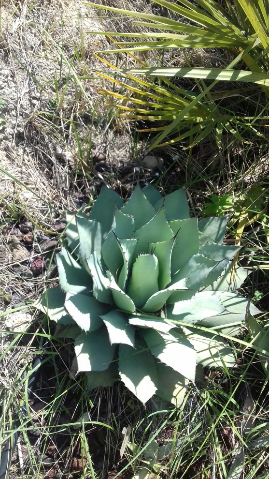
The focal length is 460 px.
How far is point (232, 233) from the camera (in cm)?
112.5
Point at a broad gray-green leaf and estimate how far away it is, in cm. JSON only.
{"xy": [137, 372], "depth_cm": 92.7}
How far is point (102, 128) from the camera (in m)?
1.206
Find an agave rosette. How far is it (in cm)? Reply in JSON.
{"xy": [146, 293], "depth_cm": 93.6}
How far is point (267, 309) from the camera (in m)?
1.128
